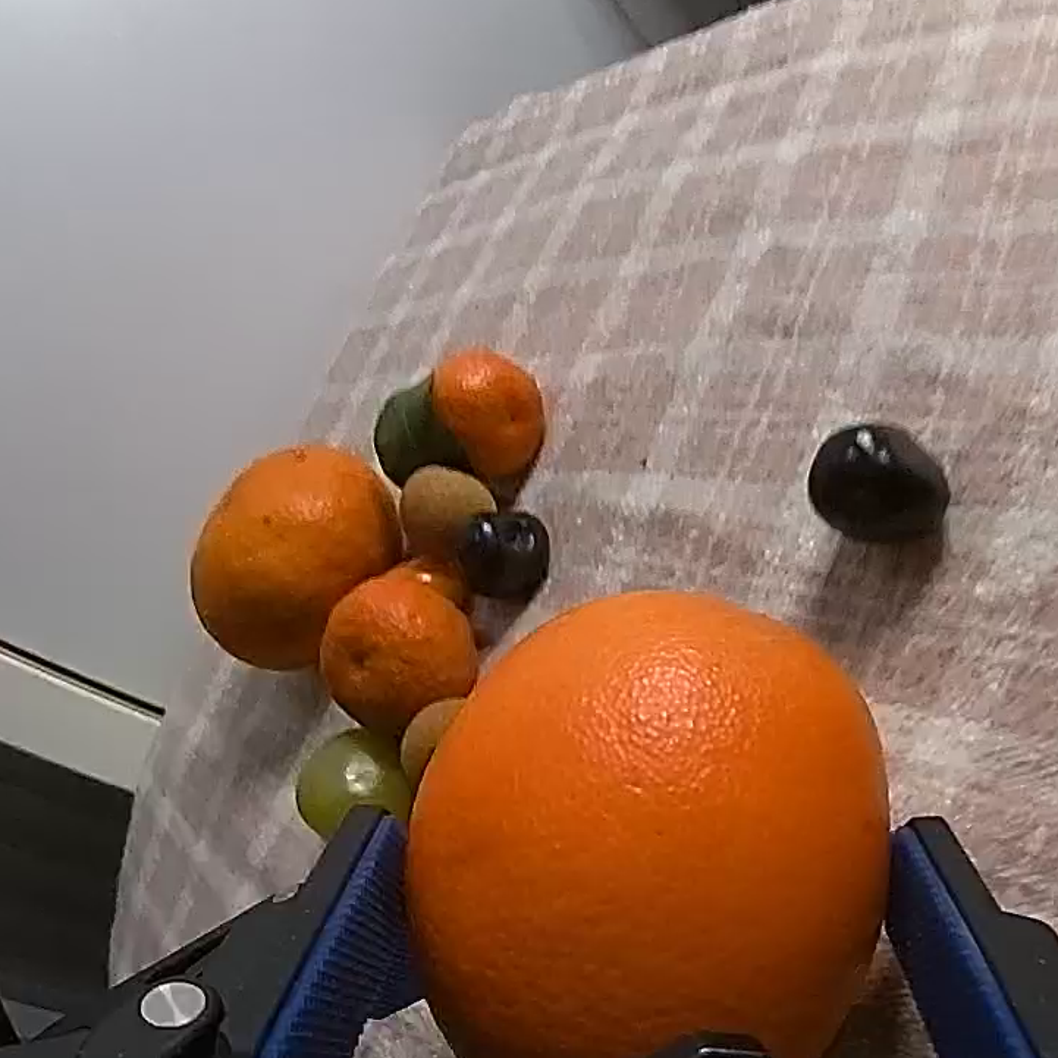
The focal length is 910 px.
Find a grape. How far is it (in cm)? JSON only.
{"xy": [357, 766], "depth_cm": 21.4}
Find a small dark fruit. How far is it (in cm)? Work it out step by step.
Location: (879, 487)
Edges: (807, 482), (947, 482)
Apparent size = 947 − 807 = 140 px
True size ≈ 2.5 cm
Depth = focal length × true size / apparent size = 910 × 2.5 / 140 = 16.2 cm
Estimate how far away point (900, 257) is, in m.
0.193
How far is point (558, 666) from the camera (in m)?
0.108
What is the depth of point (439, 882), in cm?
10.3
